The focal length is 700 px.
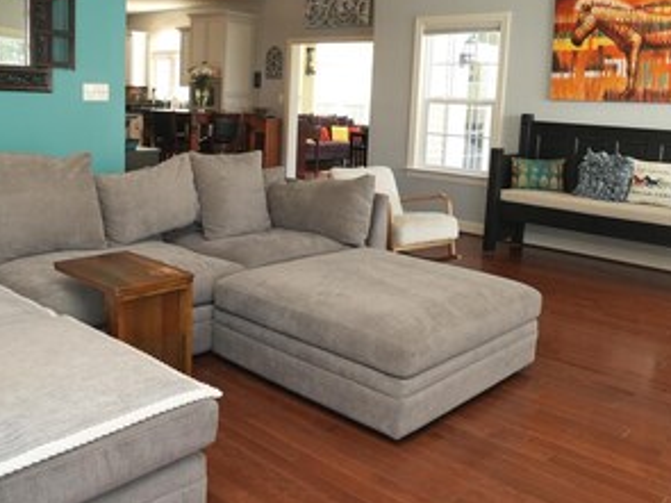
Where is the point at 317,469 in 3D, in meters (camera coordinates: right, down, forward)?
(-0.07, 0.76, 2.50)

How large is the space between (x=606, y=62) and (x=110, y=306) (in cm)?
458

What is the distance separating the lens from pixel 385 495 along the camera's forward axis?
2371mm

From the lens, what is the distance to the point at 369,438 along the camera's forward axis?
2.75 metres

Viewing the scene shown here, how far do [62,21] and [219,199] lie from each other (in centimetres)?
177

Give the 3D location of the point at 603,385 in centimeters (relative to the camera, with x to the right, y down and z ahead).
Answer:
(126, 62, 336)

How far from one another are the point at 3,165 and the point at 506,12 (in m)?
4.56

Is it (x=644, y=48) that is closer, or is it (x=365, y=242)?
(x=365, y=242)

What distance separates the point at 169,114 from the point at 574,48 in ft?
17.9

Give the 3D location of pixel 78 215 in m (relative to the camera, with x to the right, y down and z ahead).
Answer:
(-1.30, -0.19, 3.48)

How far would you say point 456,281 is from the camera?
10.6 feet

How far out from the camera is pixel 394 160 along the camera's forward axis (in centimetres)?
724

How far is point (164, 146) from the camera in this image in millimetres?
9438

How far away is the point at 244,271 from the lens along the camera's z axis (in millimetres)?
3338

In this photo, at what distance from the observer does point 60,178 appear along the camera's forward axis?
3.49 m

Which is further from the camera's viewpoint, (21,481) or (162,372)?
(162,372)

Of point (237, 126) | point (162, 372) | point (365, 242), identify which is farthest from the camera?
point (237, 126)

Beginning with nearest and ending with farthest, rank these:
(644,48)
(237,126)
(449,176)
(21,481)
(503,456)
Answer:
(21,481)
(503,456)
(644,48)
(449,176)
(237,126)

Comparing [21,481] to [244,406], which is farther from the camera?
[244,406]

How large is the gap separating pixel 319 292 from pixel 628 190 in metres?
3.46

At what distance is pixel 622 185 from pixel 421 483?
381 centimetres

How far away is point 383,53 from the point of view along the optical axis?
7.12 metres

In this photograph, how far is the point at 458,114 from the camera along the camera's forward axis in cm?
673
